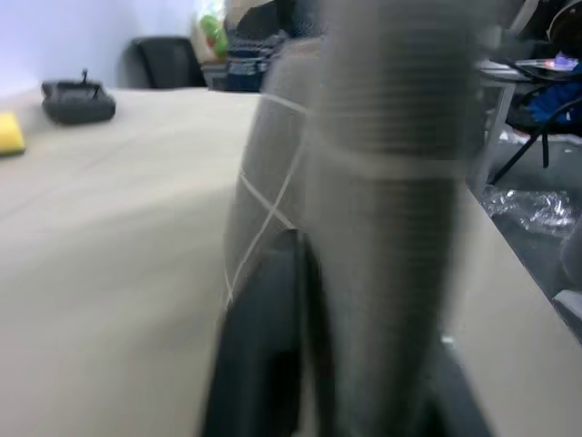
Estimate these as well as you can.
Input: Say whether pixel column 12, row 126 sits closer to the lens than pixel column 110, row 103 does. (Y/N)
Output: Y
Input: What's the z-distance of pixel column 383, row 215 from the camera in millimeters? Roughly is fine.
Output: 61mm from the camera.
Input: What depth would a depth sensor at the camera report for pixel column 407, row 272 in millimeters? Roughly is fine.
Output: Looks like 60mm.
